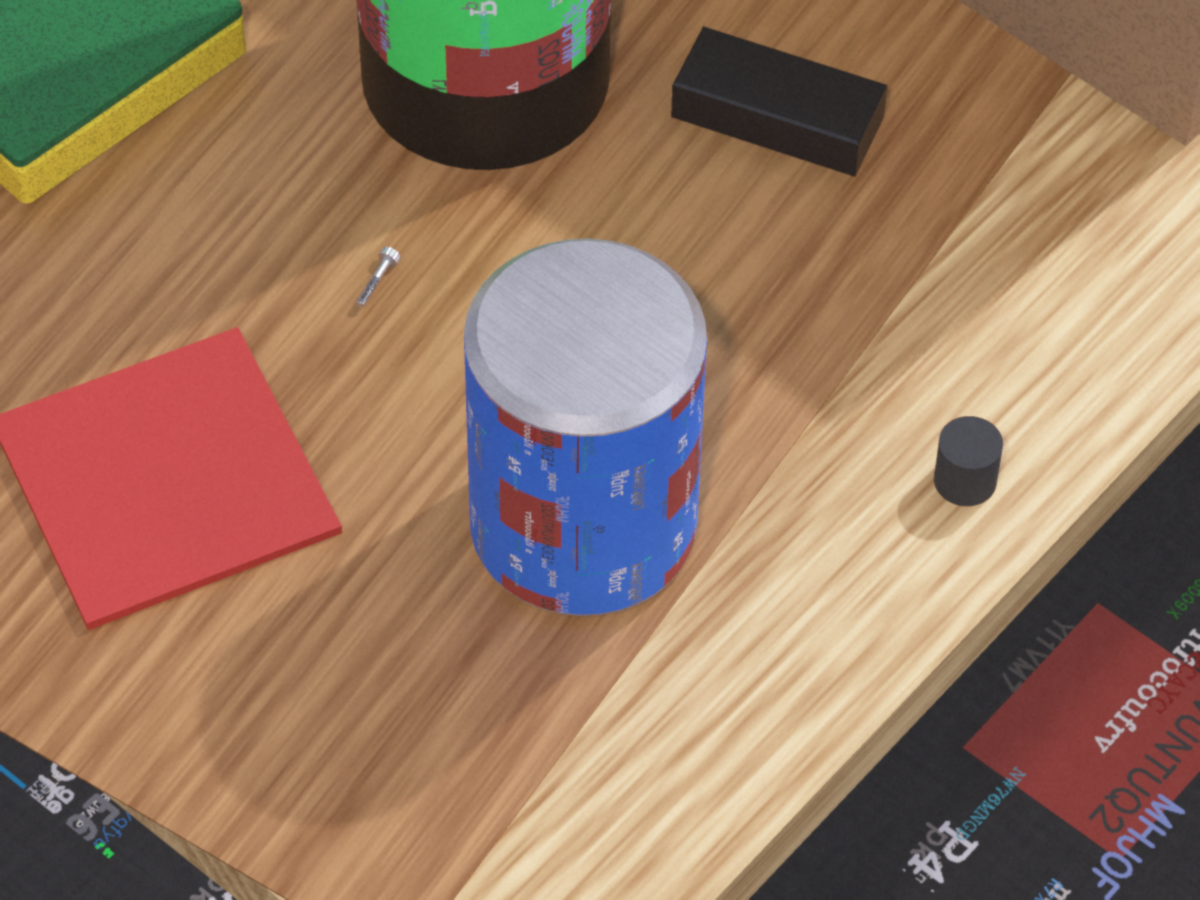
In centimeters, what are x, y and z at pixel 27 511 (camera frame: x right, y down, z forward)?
(-18.7, 2.0, 130.8)

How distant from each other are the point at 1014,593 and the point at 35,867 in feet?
2.704

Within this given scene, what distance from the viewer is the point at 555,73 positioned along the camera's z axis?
1359mm

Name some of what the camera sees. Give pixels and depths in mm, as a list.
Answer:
- tile [165,477]: 1311 mm
- bolt [387,261]: 1361 mm

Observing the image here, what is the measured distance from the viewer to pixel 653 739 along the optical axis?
126.2 centimetres

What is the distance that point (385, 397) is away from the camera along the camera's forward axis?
1.335 metres

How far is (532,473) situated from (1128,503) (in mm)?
955

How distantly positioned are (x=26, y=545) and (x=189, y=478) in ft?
0.188

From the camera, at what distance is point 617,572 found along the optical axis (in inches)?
49.76

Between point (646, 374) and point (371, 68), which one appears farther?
point (371, 68)

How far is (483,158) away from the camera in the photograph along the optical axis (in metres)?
1.385

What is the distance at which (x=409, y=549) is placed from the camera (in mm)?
1301

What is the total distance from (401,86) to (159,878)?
0.727m

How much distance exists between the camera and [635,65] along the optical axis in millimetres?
1418

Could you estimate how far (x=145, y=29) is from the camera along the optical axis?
1.390 m

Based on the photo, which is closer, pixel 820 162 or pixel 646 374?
pixel 646 374

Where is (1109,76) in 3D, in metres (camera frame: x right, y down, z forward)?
(0.179, -0.131, 1.404)
